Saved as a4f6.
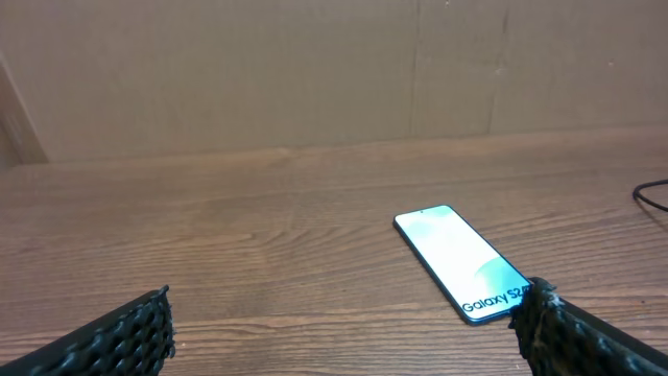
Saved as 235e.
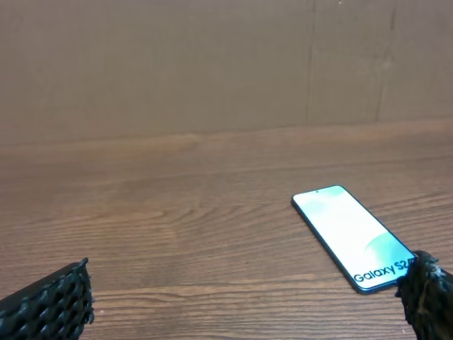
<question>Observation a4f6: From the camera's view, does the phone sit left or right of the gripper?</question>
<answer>right</answer>
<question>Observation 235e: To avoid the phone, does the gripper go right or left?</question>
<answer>left</answer>
